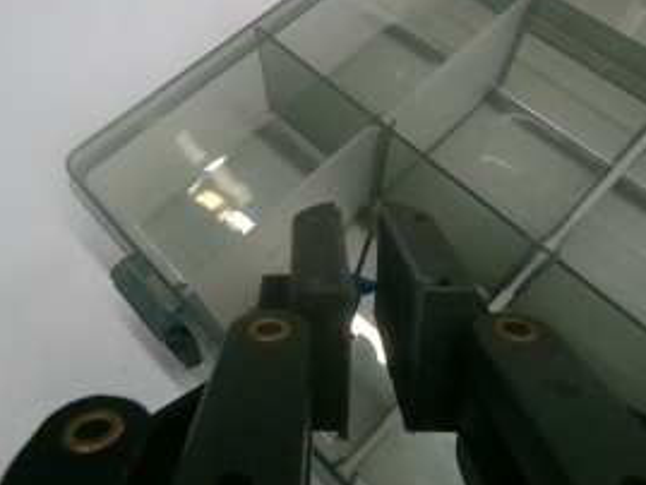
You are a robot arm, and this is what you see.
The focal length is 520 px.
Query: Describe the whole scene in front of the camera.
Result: A clear plastic box split into compartments by upright dividers sits on a pale surface. Dark gripper jaws reach over it from the bottom of the view, and a small blue item shows between them. Light reflects off the plastic in a few bright spots.
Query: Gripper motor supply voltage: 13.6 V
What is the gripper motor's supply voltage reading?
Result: 13.6 V
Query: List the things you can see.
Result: Gripper jaws, clear compartment box, dividers, latch, small blue item, pale surface
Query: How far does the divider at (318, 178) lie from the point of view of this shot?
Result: Approximately 4.6 inches.
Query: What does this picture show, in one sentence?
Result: It shows a dark gripper positioned over a see-through plastic organizer box with several compartments.
